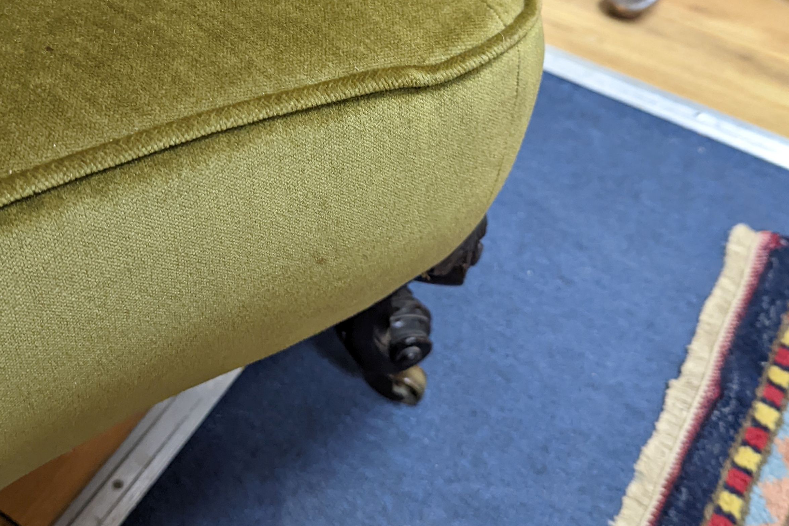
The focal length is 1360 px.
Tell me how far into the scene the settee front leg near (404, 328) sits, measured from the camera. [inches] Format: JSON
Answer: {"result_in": 39.8}
